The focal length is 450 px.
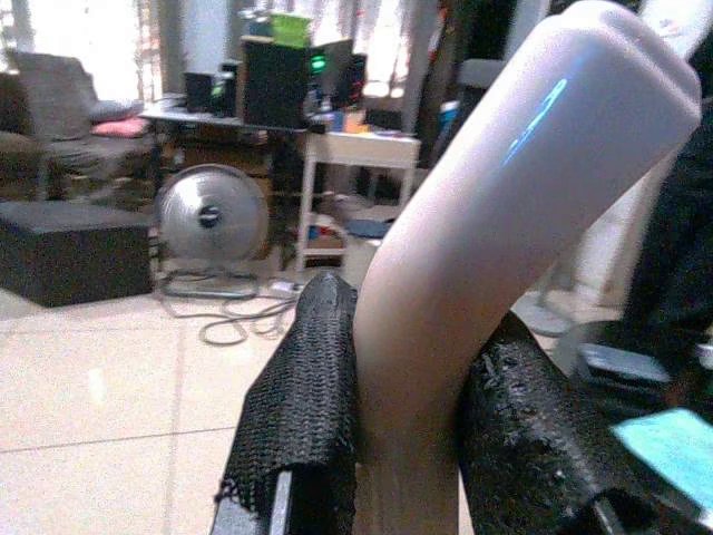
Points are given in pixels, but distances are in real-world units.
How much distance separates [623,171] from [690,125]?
0.012 meters

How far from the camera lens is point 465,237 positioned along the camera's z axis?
0.062m

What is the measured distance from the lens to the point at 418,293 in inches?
2.52

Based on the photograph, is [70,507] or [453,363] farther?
[70,507]

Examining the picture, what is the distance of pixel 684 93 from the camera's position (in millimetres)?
63

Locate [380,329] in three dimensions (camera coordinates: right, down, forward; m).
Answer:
(0.003, 0.010, 0.068)

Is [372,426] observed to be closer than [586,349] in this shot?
Yes

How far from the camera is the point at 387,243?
72 millimetres

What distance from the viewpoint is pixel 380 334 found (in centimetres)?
6.8

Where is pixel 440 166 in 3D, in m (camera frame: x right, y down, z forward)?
(0.013, -0.014, 0.069)

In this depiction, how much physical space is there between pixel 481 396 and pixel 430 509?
0.095ft

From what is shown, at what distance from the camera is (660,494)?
2.060 feet

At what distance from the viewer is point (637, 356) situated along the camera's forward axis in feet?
3.014

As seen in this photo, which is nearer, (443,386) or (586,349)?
(443,386)

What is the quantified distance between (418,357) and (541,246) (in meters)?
0.023

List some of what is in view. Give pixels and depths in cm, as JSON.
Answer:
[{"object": "handle", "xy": [490, 234], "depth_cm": 6.2}]

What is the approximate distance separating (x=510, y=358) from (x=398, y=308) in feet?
0.059

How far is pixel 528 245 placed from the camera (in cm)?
6.3
